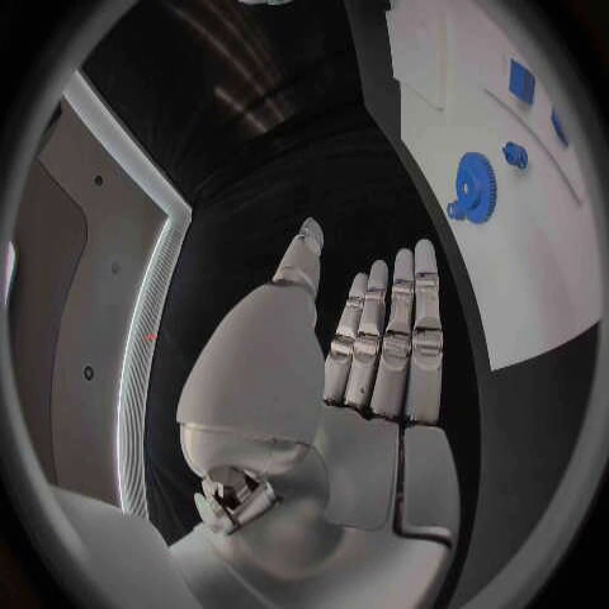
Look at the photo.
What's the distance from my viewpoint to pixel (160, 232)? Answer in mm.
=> 1232
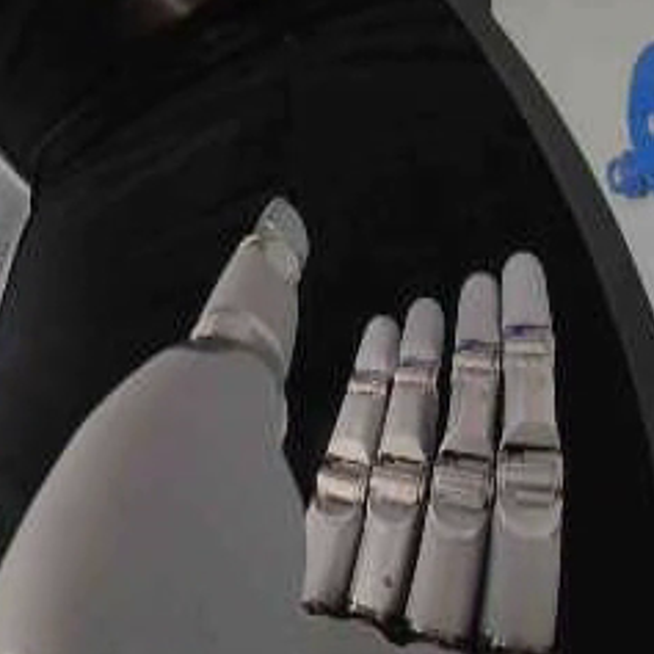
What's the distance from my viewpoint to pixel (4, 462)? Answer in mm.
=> 906
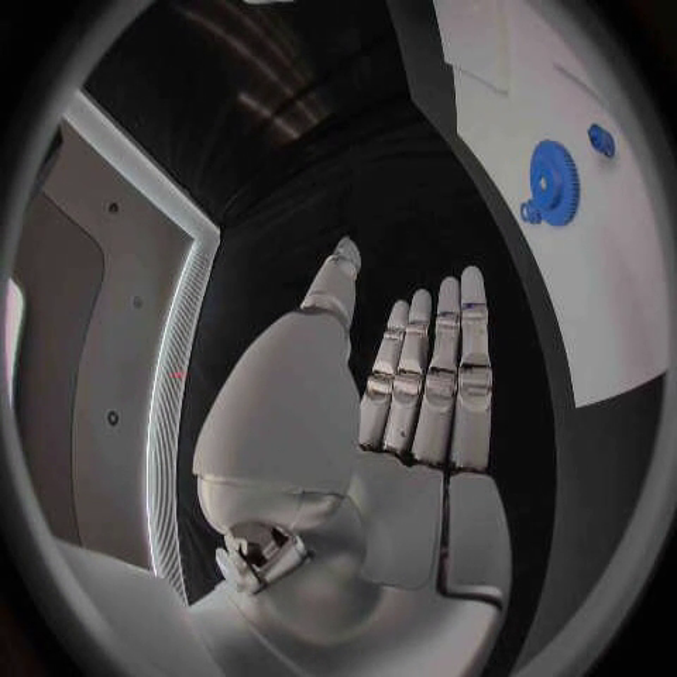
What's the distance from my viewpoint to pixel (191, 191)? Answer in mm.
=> 1171
